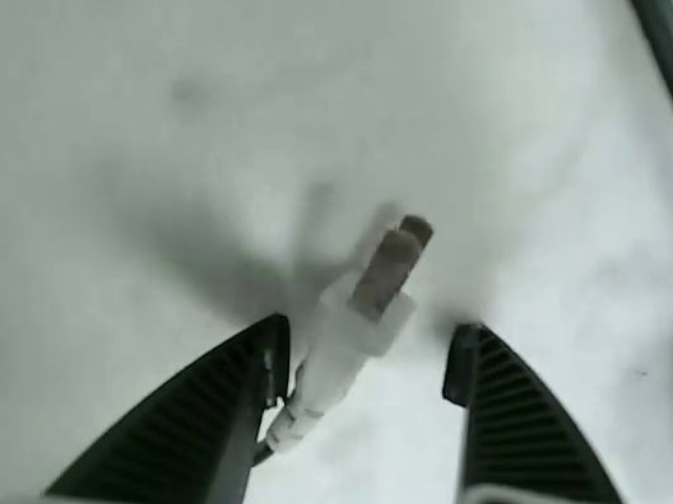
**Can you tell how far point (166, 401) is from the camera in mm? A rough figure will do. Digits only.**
102

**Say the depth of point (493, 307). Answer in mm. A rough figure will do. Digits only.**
137

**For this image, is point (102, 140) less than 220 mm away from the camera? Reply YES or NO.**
YES

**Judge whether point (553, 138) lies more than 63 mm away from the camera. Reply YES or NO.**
YES

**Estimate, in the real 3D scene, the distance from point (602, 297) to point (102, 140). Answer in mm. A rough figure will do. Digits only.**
115

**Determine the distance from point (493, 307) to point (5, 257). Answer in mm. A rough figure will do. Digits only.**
112

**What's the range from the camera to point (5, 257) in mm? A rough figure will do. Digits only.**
128

